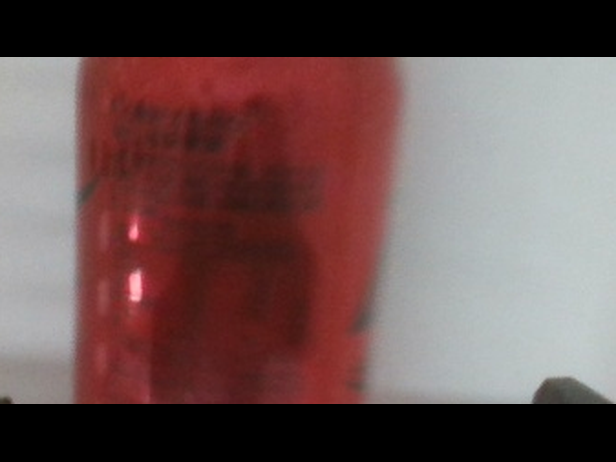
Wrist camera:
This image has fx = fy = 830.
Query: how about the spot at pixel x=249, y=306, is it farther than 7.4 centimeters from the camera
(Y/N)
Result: Y
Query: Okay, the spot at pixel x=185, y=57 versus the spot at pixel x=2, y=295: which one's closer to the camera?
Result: spot at pixel x=185, y=57
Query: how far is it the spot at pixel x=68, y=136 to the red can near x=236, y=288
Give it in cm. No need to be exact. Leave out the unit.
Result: 5
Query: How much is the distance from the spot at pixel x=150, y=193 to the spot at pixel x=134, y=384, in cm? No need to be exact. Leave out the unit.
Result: 4
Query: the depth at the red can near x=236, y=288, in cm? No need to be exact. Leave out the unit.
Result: 16
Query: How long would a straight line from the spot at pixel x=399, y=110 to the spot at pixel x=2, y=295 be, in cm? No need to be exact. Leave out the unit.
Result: 10
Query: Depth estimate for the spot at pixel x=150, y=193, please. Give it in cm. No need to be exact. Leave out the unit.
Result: 16
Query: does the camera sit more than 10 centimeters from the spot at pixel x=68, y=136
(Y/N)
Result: Y
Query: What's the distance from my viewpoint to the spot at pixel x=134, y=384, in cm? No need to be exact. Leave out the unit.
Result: 16
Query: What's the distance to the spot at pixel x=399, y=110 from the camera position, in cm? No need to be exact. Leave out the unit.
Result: 18
